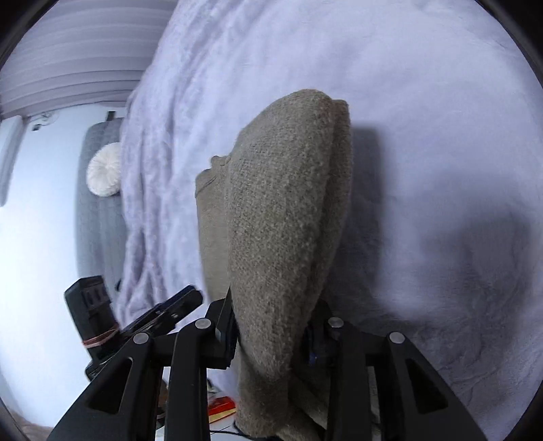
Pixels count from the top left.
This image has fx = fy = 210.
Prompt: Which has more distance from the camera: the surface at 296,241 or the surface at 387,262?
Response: surface at 387,262

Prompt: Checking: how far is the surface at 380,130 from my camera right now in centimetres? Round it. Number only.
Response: 10

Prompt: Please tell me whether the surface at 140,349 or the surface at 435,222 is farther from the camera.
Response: surface at 435,222

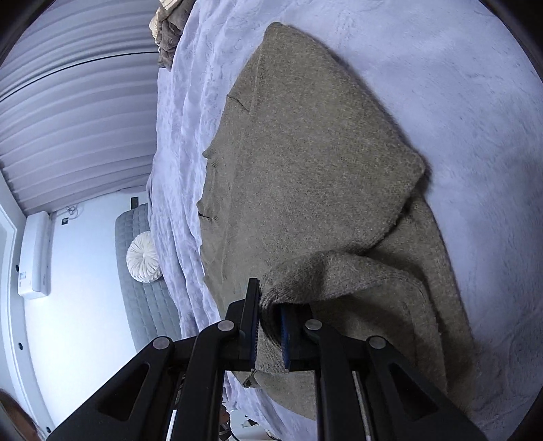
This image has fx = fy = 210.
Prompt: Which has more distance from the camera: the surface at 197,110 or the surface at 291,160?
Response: surface at 197,110

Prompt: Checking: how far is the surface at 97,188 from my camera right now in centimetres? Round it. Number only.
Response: 167

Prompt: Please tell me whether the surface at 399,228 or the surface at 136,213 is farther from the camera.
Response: surface at 136,213

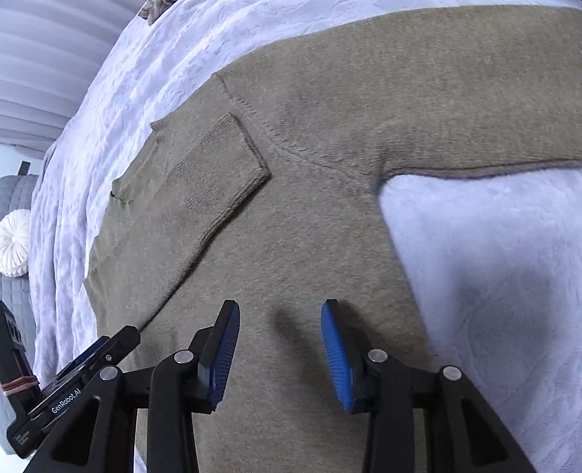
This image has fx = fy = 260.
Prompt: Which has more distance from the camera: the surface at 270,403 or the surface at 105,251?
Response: surface at 105,251

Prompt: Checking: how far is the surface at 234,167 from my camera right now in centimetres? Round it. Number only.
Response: 19

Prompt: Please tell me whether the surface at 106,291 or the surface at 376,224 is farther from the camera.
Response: surface at 106,291

